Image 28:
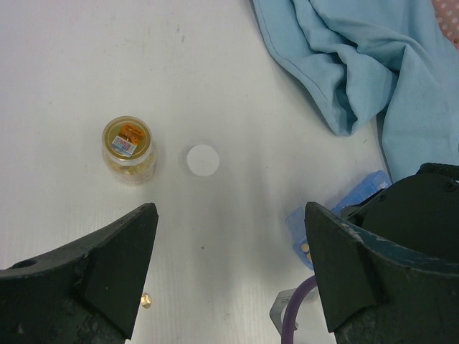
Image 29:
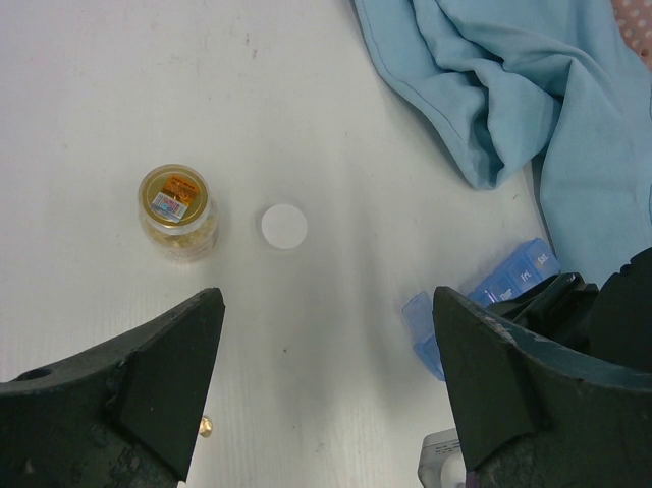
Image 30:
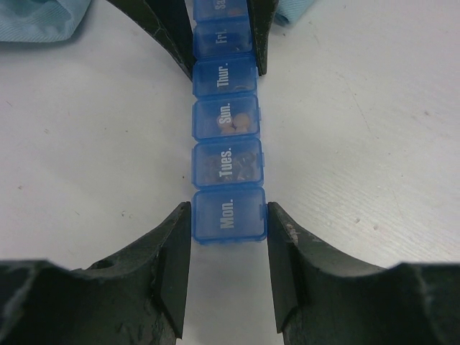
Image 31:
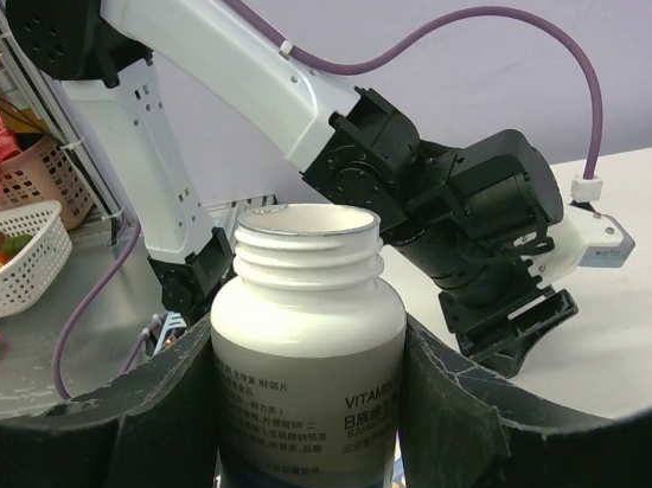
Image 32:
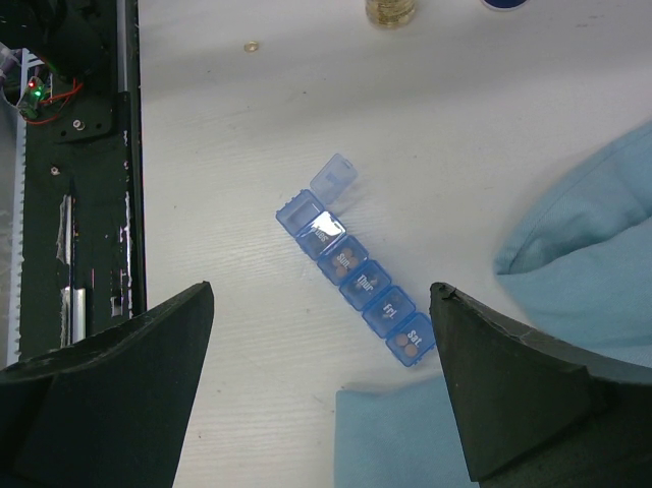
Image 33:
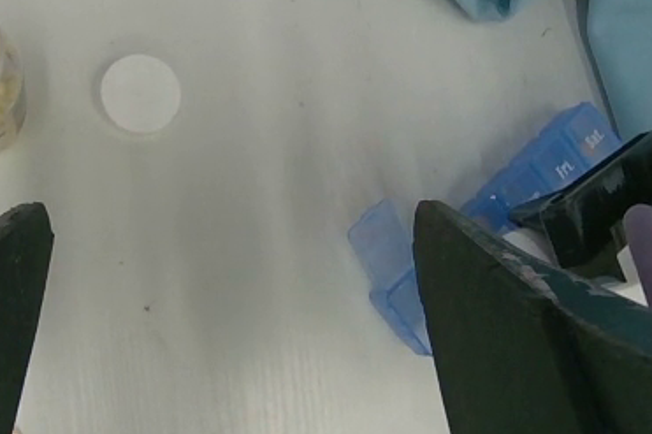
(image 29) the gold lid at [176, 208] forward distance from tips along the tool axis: 8.0 cm
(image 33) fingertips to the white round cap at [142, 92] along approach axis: 14.8 cm
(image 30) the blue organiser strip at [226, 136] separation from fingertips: 4.2 cm
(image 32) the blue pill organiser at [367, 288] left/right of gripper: Right
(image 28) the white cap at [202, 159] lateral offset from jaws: Left 3.4 cm
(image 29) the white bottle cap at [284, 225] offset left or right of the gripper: Left 3.8 cm
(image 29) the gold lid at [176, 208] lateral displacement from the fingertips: Left 8.6 cm
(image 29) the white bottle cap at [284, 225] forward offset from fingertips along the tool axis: 14.8 cm
